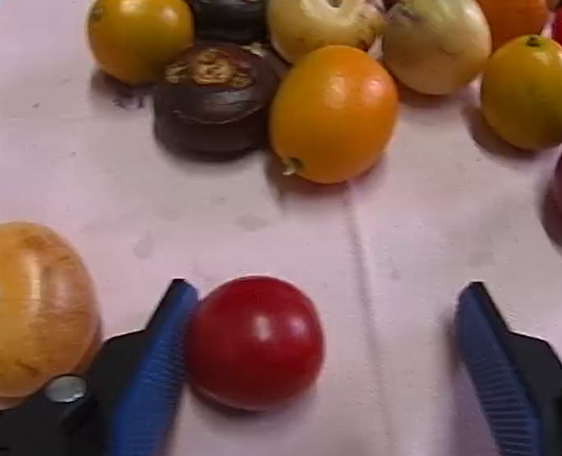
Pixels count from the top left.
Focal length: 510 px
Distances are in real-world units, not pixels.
[request] How far off is the point at (357,440) from the point at (535,215)? A rough figure will do.
[reply] About 9cm.
[request] How far away does the point at (535,215) sit from the point where this was shot? A rough figure will do.
[reply] About 14cm.
[request] Can you see whether the point at (106,86) or the point at (309,252) is farther from the camera?
[reply] The point at (106,86).
[request] Can you see whether the point at (214,216) or the point at (357,440) is farther from the camera?
[reply] The point at (214,216).
